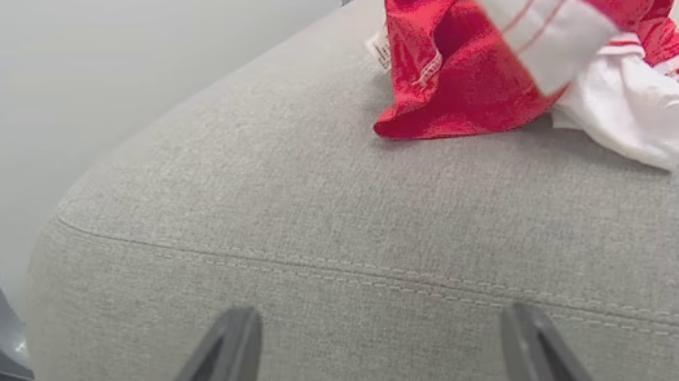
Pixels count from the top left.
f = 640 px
> What depth would a depth sensor at the camera report for pixel (216, 187), in centimeters? No need to be exact.
36 cm
> What depth would a depth sensor at the camera report for the seat at (552, 244), in centimeters? No need to be exact.
28 cm
> What depth would a depth sensor at the camera report for pixel (92, 182), in centimeters? No need to be exact.
41 cm
> What depth would a depth sensor at the camera report for pixel (336, 72), in centimeters? No need to be exact.
47 cm
